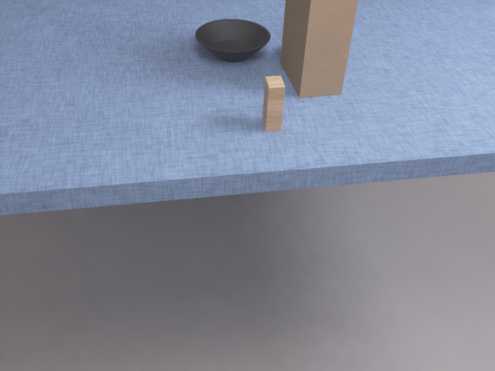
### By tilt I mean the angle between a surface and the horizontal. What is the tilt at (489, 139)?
Roughly 0°.

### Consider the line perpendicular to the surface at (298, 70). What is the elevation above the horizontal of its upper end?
Roughly 1°.

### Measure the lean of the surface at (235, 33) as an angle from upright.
Roughly 44°.

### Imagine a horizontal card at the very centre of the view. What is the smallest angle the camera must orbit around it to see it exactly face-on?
Roughly 48°.

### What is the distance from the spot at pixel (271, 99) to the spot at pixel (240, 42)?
Roughly 19.9 cm.

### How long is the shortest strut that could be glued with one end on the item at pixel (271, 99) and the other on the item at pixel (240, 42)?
Roughly 10.9 cm.

